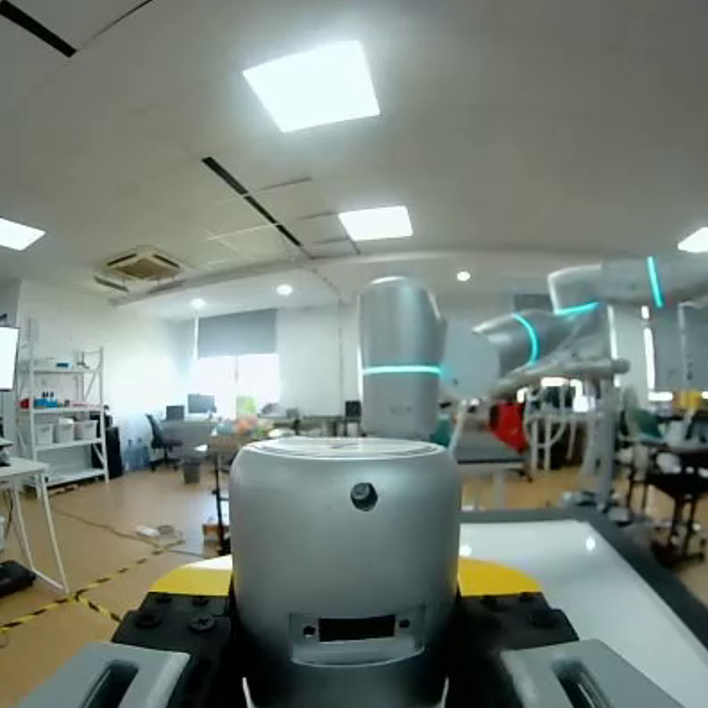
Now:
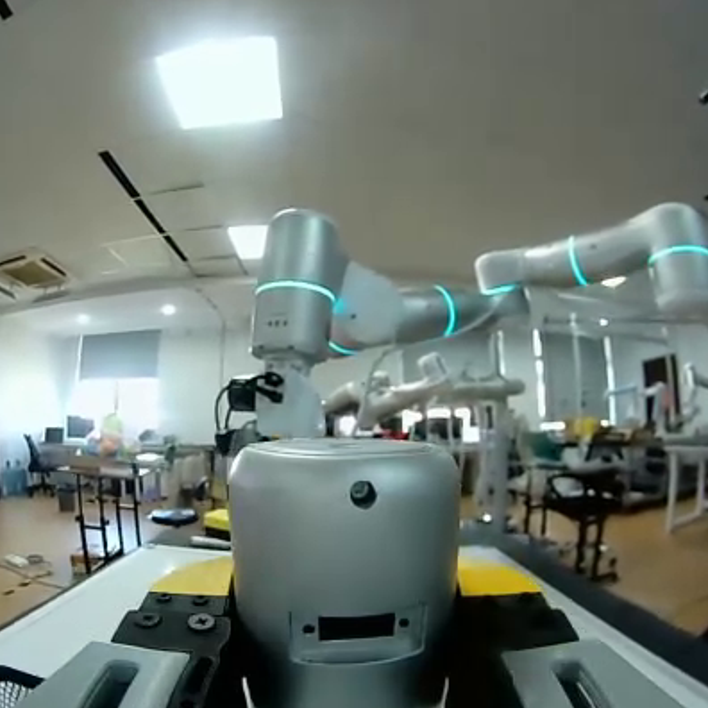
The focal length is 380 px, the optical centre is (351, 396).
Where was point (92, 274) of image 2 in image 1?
[205, 264]
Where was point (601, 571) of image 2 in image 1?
[691, 550]
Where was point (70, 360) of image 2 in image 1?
[187, 341]
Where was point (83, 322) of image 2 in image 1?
[198, 306]
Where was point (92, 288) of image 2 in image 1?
[205, 276]
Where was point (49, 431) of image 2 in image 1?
[169, 409]
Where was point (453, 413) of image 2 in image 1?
[567, 382]
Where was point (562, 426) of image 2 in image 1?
[669, 397]
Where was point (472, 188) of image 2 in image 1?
[570, 165]
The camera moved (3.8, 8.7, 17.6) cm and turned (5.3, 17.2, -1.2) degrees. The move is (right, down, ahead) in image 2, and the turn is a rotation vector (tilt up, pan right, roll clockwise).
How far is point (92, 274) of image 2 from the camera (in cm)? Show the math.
Match in image 1: (205, 264)
Lens distortion: too large to triangulate
Depth by eye: about 328.0 cm
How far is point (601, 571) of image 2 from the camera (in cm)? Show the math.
Match in image 1: (691, 550)
Lens distortion: too large to triangulate
Depth by eye: about 179.1 cm
